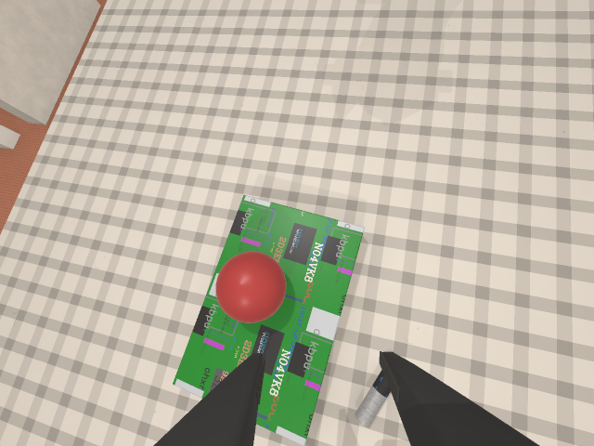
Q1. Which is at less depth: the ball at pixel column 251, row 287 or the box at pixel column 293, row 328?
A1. Closer: the ball

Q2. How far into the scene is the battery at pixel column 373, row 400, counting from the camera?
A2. Roughly 22.3 centimetres.

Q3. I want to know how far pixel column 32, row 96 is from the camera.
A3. Somewhere near 127.7 centimetres.

